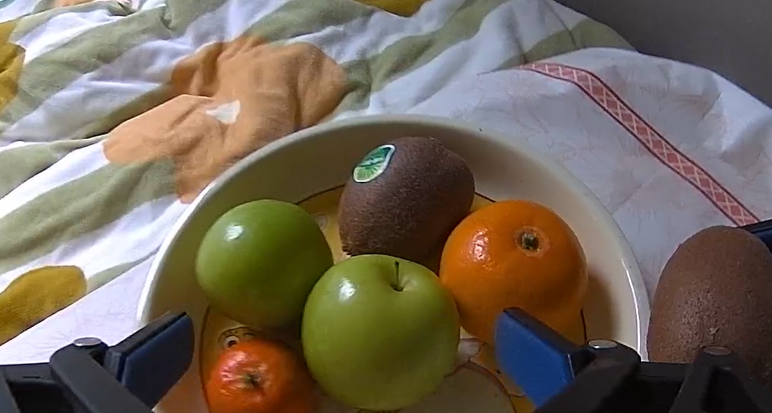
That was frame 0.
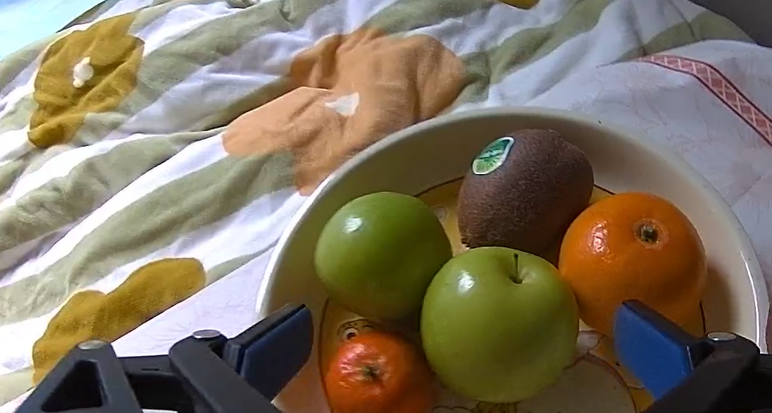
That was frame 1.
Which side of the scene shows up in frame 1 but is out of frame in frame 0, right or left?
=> left
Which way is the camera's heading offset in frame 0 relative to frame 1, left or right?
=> right
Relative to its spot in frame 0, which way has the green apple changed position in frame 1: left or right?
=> right
